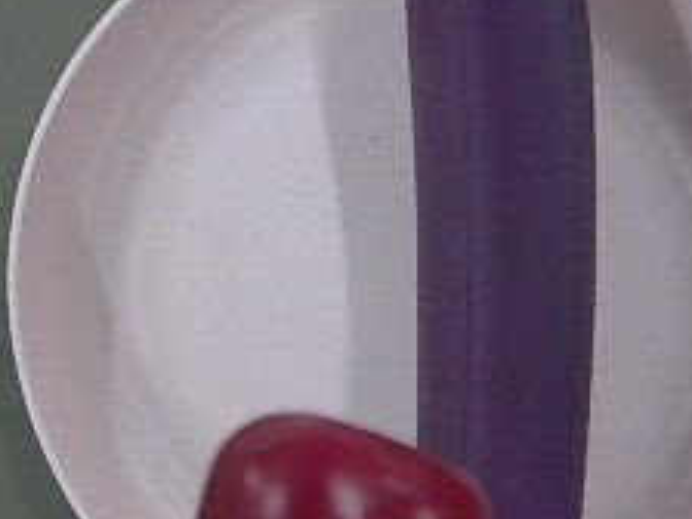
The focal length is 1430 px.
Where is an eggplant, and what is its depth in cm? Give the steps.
Pixel: (502, 57)
Opposite edges: (418, 325), (591, 320)
Size in pixels = √((591 − 418)² + (325 − 320)²) = 173 px
Actual size ≈ 3.8 cm
Distance from the camera = focal length × actual size ÷ size in pixels = 1430 × 3.8 ÷ 173 = 31.4 cm
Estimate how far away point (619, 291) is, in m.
0.350
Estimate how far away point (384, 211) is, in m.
0.365
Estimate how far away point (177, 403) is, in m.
0.379
